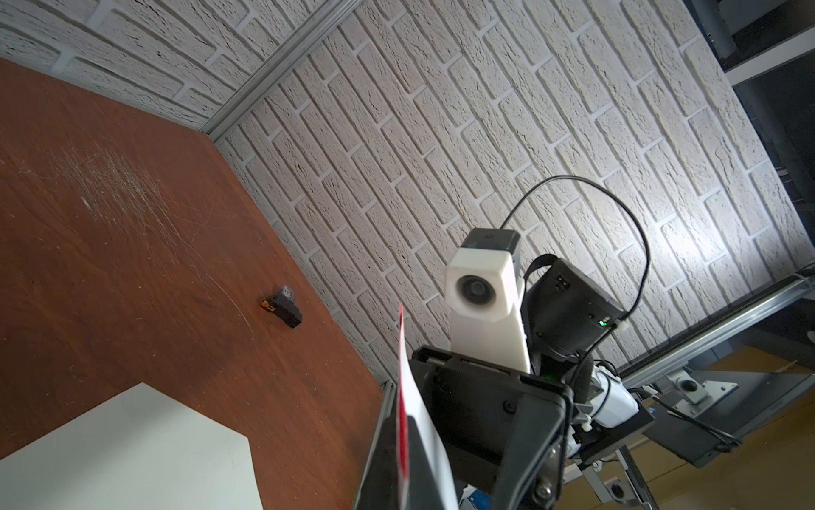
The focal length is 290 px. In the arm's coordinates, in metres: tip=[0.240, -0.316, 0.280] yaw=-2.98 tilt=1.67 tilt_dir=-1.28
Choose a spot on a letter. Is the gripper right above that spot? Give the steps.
Letter: pixel (408, 398)
Where the gripper would land: below the image
Error right in the image ≈ -0.007 m
Error up in the image ≈ 0.002 m
Image right, in the arm's axes = (cos(yaw), sin(yaw)) = (cos(-2.98), sin(-2.98)) = (-0.987, -0.161)
Image up, in the arm's axes = (-sin(yaw), cos(yaw)) = (0.161, -0.987)
Move = error right × image right + error up × image up = -0.007 × (-0.987, -0.161) + 0.002 × (0.161, -0.987) = (0.007, -0.001) m
Goal = tip + move = (0.240, -0.316) + (0.007, -0.001) = (0.247, -0.317) m
Distance to move = √(0.007² + (-0.001)²) = 0.007 m
Lined up (within 0.02 m)? 0.007 < 0.02, so yes
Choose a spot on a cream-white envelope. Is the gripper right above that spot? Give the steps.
Cream-white envelope: pixel (123, 451)
Where the gripper would land: below the image
Error right in the image ≈ -0.035 m
Error up in the image ≈ 0.117 m
Image right, in the arm's axes = (cos(yaw), sin(yaw)) = (cos(-2.98), sin(-2.98)) = (-0.987, -0.161)
Image up, in the arm's axes = (-sin(yaw), cos(yaw)) = (0.161, -0.987)
Move = error right × image right + error up × image up = -0.035 × (-0.987, -0.161) + 0.117 × (0.161, -0.987) = (0.053, -0.110) m
Goal = tip + move = (0.240, -0.316) + (0.053, -0.110) = (0.293, -0.426) m
Distance to move = √(0.053² + (-0.110)²) = 0.122 m
Lined up (within 0.02 m)? 0.122 ≥ 0.02, so no
